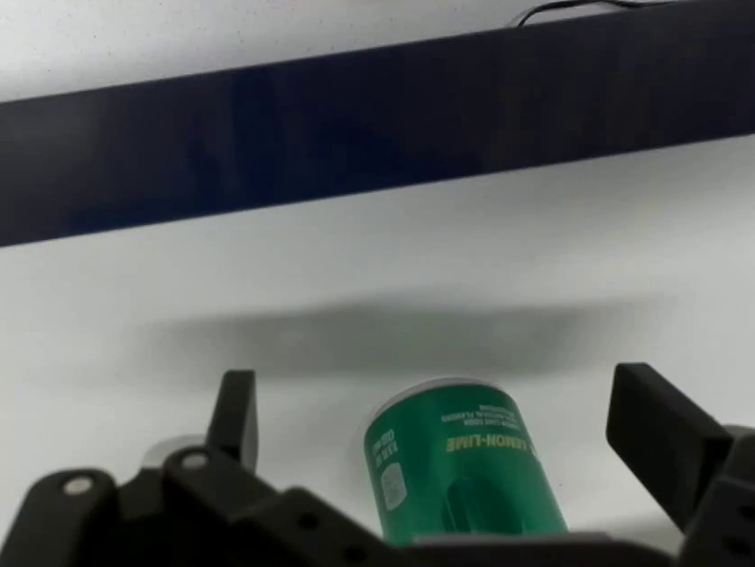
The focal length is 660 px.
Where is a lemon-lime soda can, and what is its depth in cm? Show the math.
Position in the image: (465, 460)
Edges: (366, 465), (536, 454)
Size in the image = sqrt((536 - 366)**2 + (465 - 454)**2) = 170 px
Actual size ~ 5.5 cm
Distance from the camera = focal length * actual size / size in the image = 660 * 5.5 / 170 = 21.4 cm
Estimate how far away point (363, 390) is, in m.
0.222
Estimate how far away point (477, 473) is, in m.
0.199
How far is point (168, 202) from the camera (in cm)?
16.8
